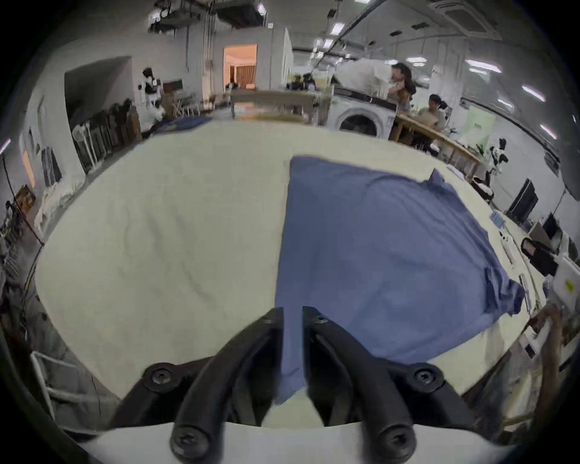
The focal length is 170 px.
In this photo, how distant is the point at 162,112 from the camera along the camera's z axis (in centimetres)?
209.4

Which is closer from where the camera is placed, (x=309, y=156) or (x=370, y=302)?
(x=370, y=302)

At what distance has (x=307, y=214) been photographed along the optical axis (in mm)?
284

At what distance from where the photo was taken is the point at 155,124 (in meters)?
2.056

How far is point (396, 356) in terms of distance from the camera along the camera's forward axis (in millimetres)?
140

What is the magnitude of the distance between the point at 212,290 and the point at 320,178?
30.2cm

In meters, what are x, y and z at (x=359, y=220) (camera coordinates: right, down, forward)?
(0.121, -0.021, 0.285)

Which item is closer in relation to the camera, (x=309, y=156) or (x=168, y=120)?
(x=309, y=156)

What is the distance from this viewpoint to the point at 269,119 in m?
1.391

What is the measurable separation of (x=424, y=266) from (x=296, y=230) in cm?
22.4

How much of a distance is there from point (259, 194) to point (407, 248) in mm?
281

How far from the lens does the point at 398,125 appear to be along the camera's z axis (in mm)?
1169

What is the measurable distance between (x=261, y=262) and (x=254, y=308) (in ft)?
0.201

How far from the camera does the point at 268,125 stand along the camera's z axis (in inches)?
28.16

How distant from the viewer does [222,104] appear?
2.552 meters

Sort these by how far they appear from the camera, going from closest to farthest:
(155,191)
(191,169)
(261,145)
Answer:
(155,191) → (191,169) → (261,145)

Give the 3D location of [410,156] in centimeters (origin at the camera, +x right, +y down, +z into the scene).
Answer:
(61.3, -38.7, 68.2)

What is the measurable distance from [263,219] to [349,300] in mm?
173

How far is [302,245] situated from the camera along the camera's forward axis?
24.1 centimetres

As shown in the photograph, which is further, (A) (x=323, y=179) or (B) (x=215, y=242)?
(A) (x=323, y=179)

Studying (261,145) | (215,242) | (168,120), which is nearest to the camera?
(215,242)

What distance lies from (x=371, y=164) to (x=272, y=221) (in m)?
0.411

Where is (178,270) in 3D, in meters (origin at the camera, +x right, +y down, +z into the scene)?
(-0.147, 0.050, 0.192)
